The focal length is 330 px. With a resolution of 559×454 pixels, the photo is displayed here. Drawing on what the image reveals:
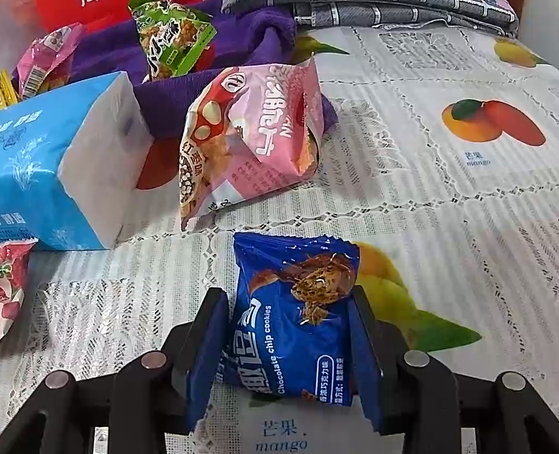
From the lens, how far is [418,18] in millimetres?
271

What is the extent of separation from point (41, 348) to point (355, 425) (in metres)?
0.14

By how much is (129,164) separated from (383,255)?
0.463 feet

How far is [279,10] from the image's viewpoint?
254mm

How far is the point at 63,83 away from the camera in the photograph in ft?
0.84

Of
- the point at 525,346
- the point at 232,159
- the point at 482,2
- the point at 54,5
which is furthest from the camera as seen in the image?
the point at 54,5

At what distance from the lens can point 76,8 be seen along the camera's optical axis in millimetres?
294

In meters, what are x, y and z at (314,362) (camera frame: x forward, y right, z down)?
(0.101, 0.011, 0.044)

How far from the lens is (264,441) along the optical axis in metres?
0.09

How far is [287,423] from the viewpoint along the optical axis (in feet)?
0.32

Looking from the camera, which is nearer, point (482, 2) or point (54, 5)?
point (482, 2)

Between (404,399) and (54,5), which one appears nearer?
(404,399)

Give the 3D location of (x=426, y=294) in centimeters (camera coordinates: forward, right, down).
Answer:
(12.1, 5.8, 2.7)

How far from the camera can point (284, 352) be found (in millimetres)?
103

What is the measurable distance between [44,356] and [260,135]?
14.1 centimetres

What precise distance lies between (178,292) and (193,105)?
8.1cm

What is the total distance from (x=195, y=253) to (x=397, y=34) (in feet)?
0.93

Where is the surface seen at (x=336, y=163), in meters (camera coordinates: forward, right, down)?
(0.171, 0.030, -0.033)

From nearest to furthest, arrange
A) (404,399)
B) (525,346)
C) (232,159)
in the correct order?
(404,399) < (525,346) < (232,159)

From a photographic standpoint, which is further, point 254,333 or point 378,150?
point 378,150

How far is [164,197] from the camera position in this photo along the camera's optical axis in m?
0.17

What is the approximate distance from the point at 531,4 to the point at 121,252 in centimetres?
63.6

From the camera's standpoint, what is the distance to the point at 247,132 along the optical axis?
13.0 cm
